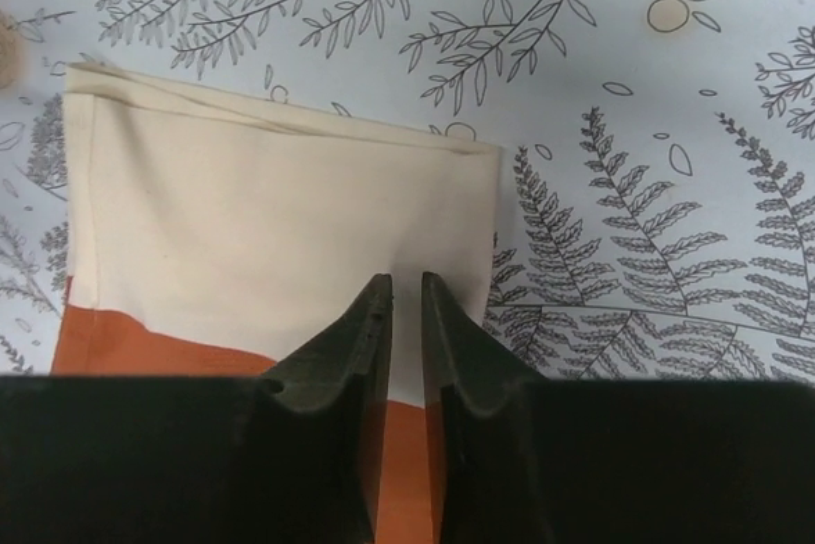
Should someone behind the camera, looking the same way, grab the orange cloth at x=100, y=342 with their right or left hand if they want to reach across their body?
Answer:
Right
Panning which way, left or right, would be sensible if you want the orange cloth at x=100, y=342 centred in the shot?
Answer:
Left
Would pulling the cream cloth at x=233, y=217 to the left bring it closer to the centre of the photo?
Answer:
No
